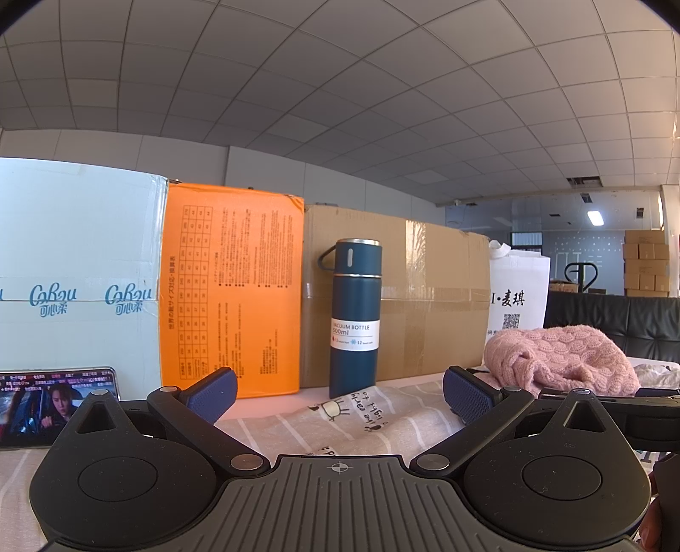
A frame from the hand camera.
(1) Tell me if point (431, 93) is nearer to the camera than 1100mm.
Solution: No.
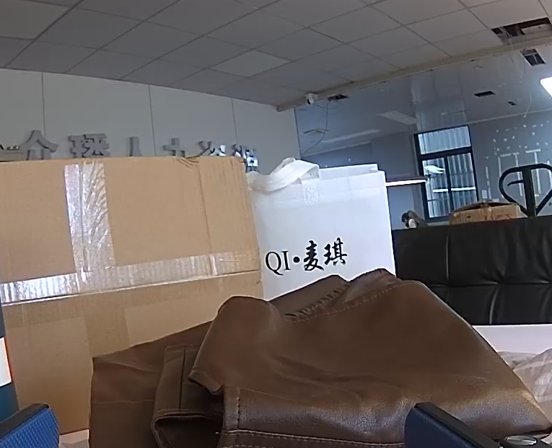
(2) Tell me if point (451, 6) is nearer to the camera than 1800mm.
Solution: No.
